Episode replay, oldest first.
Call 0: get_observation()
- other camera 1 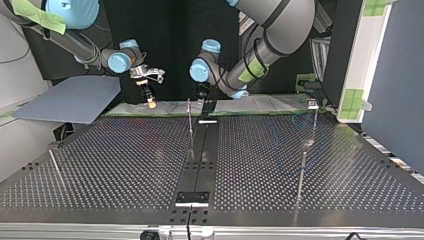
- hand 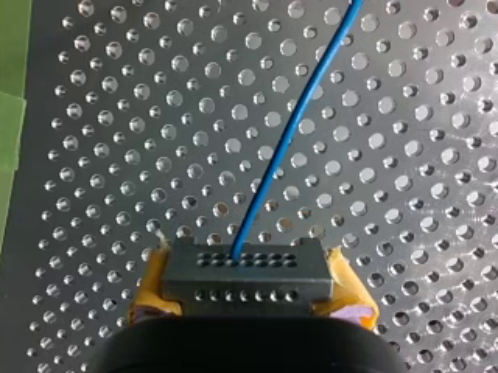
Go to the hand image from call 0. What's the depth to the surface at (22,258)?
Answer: 309mm.
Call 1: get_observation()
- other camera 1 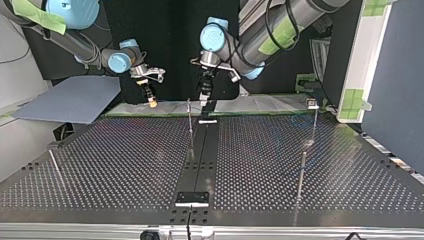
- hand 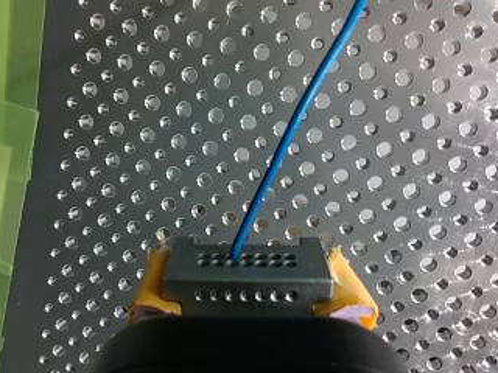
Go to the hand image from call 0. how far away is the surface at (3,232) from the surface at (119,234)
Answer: 80mm.
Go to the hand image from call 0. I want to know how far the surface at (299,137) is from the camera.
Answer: 273mm.
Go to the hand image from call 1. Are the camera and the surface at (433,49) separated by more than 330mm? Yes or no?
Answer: No.
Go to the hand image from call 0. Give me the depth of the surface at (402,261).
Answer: 278mm.
